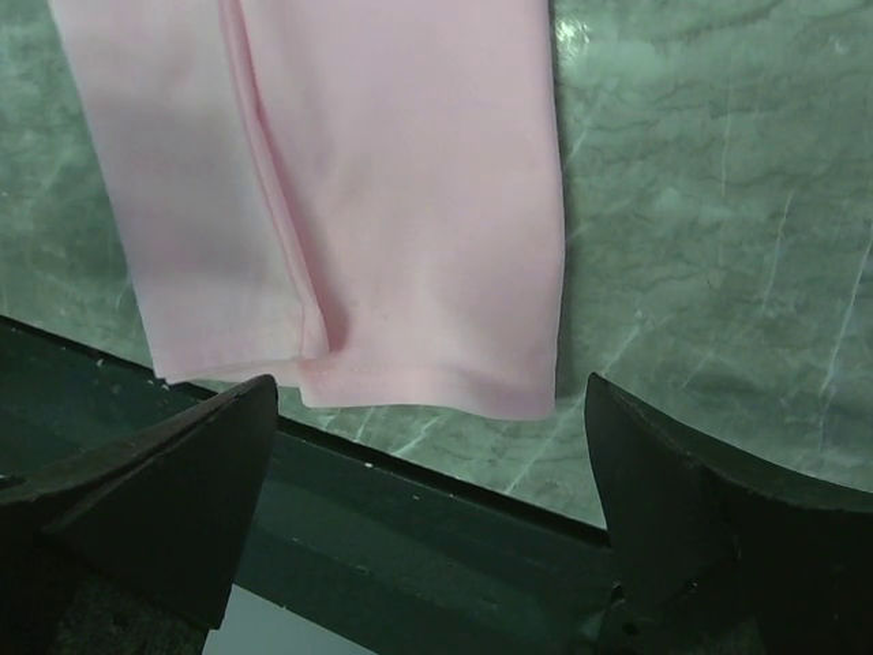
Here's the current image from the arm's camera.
Aligning the TCP with the pink cloth at (332, 171) requires a shift to the left.
